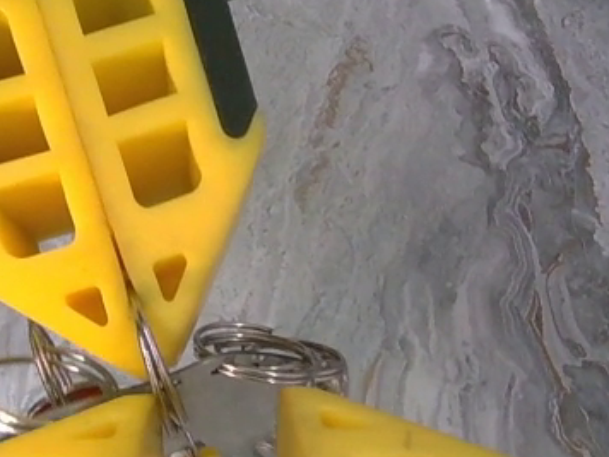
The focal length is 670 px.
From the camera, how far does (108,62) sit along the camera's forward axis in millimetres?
89

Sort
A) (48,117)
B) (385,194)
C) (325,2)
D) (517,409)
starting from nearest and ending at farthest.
(48,117) < (517,409) < (385,194) < (325,2)

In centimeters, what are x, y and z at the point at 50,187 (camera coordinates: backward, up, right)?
(-9.0, 0.6, -3.6)

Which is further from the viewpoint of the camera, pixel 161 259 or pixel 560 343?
pixel 560 343

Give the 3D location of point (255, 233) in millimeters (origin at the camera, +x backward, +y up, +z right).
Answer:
(-312, -2, -23)

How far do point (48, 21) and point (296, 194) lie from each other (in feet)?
0.798

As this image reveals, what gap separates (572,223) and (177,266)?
0.931ft

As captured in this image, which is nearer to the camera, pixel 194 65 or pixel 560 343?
pixel 194 65

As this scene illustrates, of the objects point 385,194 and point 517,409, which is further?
point 385,194

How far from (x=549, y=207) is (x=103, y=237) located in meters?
0.290

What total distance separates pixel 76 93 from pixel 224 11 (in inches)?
0.96

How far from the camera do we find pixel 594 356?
305mm

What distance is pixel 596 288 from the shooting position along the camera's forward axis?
322mm

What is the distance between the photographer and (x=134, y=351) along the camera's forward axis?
94mm

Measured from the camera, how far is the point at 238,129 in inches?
3.76

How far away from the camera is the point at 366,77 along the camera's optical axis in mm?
372

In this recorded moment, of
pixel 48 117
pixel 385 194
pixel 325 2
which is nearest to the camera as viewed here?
pixel 48 117

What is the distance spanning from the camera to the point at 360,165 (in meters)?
0.340

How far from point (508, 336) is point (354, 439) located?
241 mm

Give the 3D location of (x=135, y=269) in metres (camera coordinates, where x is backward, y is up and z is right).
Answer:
(-0.092, -0.006, -0.024)

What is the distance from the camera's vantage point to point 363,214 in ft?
1.067

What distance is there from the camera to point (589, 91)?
15.23 inches
